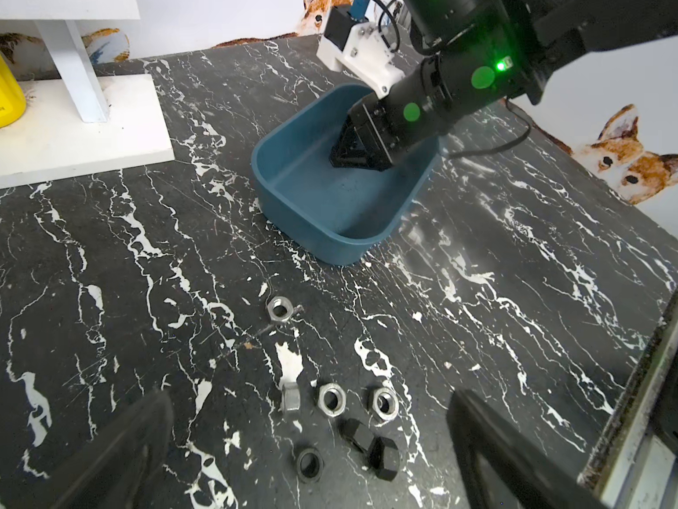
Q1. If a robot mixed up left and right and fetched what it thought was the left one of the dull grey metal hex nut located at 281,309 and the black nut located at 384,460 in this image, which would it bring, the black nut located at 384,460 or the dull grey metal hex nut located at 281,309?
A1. the black nut

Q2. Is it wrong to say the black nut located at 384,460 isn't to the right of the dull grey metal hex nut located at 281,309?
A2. yes

